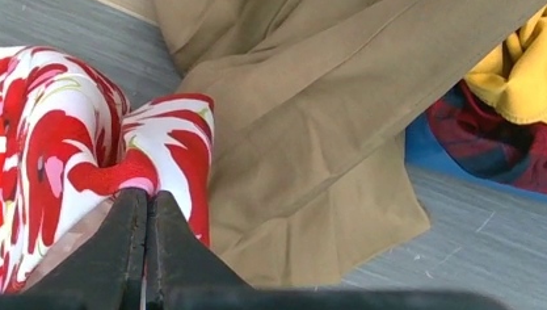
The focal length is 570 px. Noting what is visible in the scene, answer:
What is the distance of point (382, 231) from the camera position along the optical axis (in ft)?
1.759

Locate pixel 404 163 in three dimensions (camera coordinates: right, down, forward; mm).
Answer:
(120, 7, 574)

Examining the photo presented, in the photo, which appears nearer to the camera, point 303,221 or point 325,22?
point 325,22

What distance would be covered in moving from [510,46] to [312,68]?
7.99 inches

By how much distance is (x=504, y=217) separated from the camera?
0.592 m

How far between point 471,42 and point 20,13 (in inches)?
15.03

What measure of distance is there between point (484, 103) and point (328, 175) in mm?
150

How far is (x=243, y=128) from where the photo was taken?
1.274ft

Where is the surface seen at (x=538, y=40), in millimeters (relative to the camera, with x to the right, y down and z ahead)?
(189, -85, 457)

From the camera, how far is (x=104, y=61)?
49.5 cm

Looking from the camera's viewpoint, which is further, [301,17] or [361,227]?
[361,227]

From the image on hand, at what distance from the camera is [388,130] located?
334 mm

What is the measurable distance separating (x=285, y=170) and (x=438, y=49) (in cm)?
15.1

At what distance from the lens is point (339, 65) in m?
0.319

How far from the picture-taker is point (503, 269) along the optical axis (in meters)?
0.578

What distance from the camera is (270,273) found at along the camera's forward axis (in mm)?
498

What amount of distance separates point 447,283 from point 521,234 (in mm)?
93

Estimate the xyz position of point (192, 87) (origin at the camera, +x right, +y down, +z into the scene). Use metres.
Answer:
(-0.059, -0.049, 0.408)

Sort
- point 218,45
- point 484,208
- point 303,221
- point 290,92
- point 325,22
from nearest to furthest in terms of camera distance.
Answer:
point 290,92
point 325,22
point 218,45
point 303,221
point 484,208

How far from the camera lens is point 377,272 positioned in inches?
21.12

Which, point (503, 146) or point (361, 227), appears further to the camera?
point (361, 227)

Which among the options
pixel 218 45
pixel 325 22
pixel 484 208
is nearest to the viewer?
pixel 325 22

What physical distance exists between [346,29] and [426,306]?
294 mm
